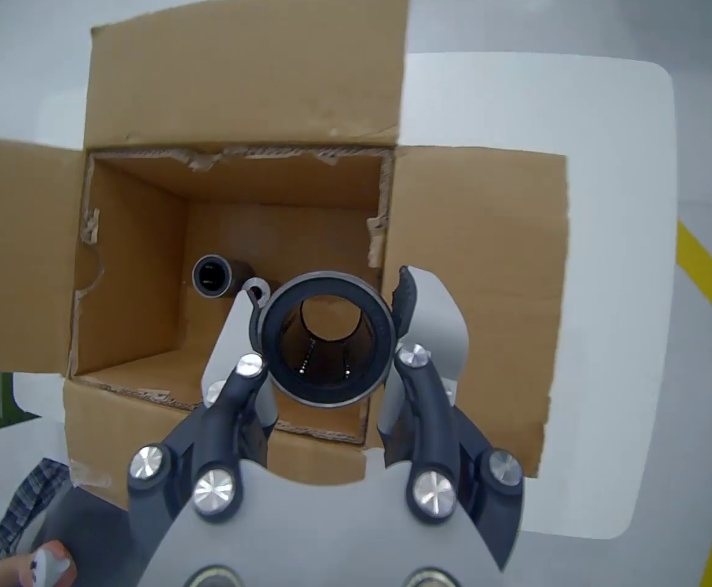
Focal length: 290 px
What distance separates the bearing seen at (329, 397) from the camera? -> 103 mm
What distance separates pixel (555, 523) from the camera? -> 349 mm
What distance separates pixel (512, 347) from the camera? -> 206 mm
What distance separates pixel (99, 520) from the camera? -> 457 mm
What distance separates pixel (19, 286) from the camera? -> 237 mm
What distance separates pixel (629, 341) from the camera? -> 340 mm
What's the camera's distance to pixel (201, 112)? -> 233 mm
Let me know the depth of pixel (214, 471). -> 58 mm
